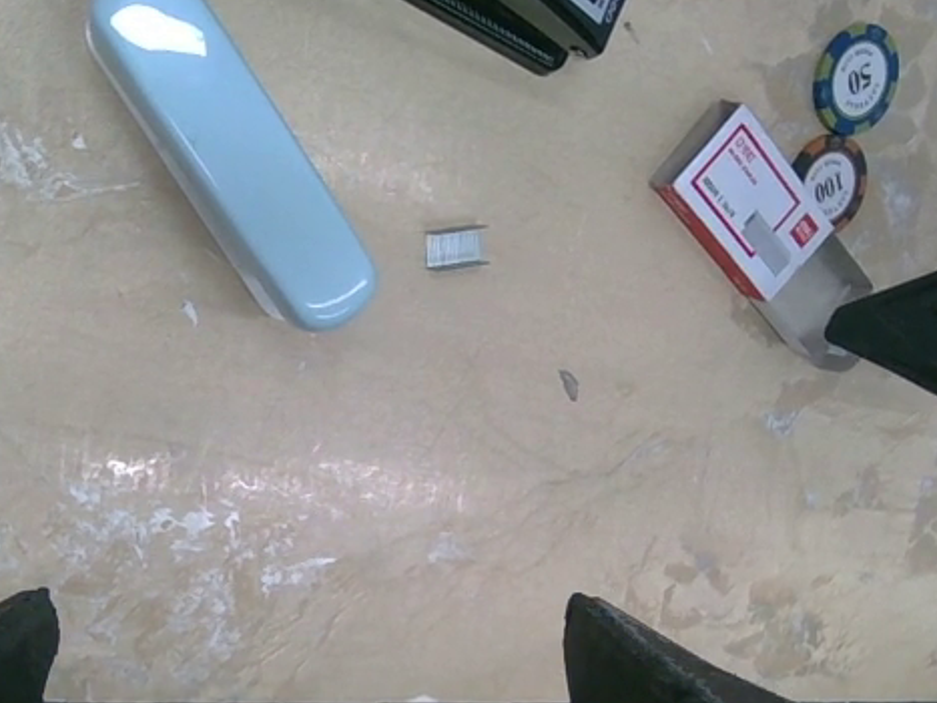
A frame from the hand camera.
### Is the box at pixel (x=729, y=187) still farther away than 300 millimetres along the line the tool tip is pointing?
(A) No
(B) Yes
A

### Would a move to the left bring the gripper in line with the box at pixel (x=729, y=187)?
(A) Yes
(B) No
B

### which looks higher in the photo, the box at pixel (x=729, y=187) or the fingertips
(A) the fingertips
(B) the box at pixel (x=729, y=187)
B

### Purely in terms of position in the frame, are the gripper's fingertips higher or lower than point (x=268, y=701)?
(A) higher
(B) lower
A

